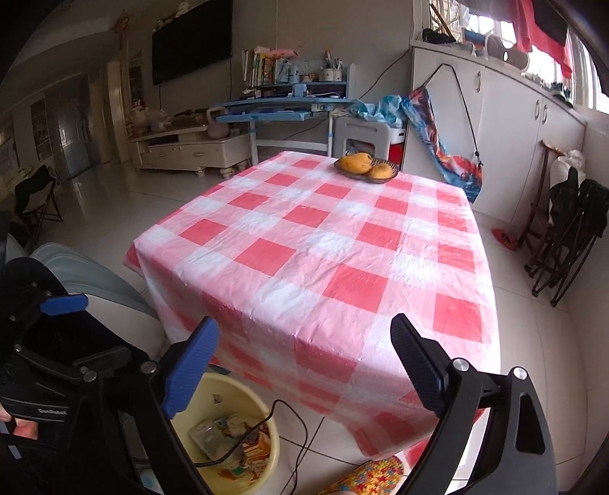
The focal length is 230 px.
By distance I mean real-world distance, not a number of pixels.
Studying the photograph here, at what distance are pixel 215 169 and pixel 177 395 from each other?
2017 mm

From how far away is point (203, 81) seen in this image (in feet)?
5.066

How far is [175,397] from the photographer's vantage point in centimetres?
6.1

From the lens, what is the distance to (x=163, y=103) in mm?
1837

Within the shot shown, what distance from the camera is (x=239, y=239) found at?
0.990 feet

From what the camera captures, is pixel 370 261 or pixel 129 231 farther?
pixel 129 231

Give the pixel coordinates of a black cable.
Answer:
(306, 432)

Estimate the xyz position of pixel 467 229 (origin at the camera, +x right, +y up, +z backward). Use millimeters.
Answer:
(278, 45, -327)

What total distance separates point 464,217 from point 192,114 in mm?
2004

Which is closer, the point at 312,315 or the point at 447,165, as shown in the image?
the point at 312,315

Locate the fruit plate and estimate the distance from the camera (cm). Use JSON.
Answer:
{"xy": [366, 168], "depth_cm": 47.2}

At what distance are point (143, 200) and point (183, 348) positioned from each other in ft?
6.244

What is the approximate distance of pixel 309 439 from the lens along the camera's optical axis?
0.426 meters

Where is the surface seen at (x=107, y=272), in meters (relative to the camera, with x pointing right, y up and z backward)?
(-0.581, -0.050, -0.504)

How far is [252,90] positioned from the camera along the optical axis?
127.2 centimetres

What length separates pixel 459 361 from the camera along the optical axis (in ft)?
0.216

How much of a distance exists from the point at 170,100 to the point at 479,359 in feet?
9.432

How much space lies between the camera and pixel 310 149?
147.5 centimetres

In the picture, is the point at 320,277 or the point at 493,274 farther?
the point at 493,274

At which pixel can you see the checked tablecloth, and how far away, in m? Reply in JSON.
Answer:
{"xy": [323, 244], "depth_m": 0.295}

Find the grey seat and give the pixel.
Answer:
[95, 282]
